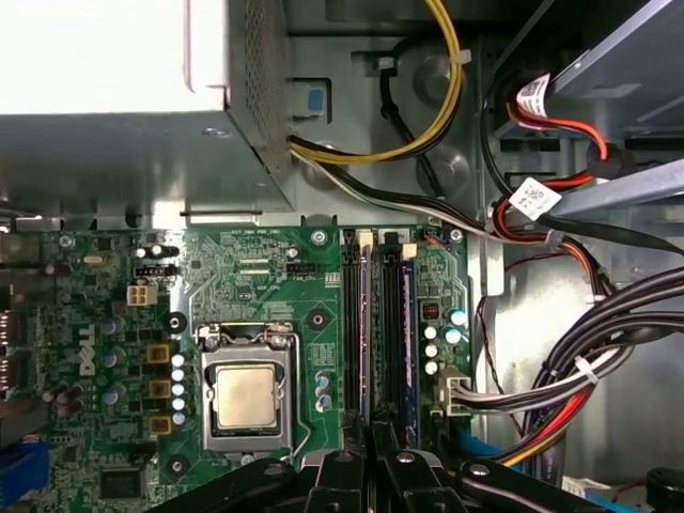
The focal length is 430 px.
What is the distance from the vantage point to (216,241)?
0.736ft

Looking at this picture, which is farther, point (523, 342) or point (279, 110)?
point (523, 342)

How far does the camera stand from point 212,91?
8.2 cm

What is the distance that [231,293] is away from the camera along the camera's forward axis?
22.3 cm

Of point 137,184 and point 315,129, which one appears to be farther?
point 315,129

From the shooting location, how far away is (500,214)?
20.1 cm

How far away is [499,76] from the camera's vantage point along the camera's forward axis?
21.9cm

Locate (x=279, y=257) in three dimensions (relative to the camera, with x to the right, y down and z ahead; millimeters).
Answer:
(-32, -3, 224)

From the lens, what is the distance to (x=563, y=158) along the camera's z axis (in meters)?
0.234

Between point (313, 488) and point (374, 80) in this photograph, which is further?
point (374, 80)

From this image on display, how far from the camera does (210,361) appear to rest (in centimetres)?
21.7

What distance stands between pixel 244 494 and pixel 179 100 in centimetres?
8.2

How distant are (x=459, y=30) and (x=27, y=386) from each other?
300mm

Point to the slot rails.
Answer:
(369, 322)

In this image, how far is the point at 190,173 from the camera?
0.137 meters

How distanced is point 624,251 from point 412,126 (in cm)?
12.3

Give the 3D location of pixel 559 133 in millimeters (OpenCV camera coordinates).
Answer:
(114, -67, 218)

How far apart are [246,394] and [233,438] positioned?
24 mm
